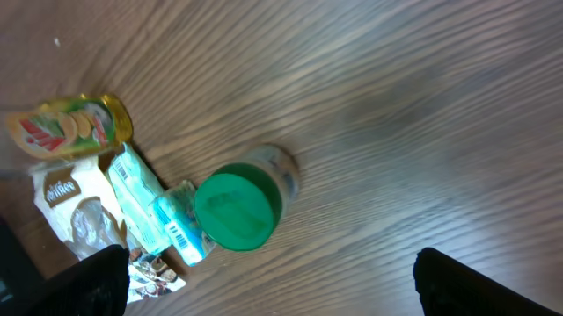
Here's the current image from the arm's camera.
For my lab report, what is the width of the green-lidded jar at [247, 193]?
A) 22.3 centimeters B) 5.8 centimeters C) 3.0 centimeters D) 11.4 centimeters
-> B)
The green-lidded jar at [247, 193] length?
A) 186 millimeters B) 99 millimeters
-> B)
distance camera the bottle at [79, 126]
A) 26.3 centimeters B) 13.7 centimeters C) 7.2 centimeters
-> A)
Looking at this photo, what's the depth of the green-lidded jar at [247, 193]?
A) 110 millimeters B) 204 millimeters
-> B)
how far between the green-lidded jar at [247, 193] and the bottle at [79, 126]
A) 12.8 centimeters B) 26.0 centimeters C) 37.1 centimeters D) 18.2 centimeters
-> D)
